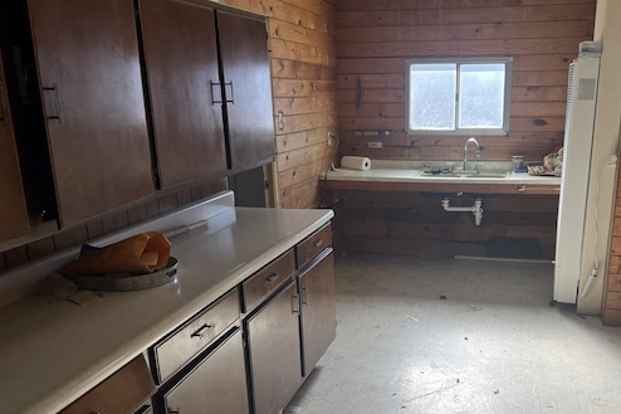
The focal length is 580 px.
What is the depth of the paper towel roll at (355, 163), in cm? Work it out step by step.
Endpoints: (340, 162), (371, 164)
True size ≈ 27.1 cm
Size in the image = √((371 − 340)² + (164 − 162)²) = 31 px
Distance = focal length × true size / size in the image = 580 × 27.1 / 31 = 507.0 cm
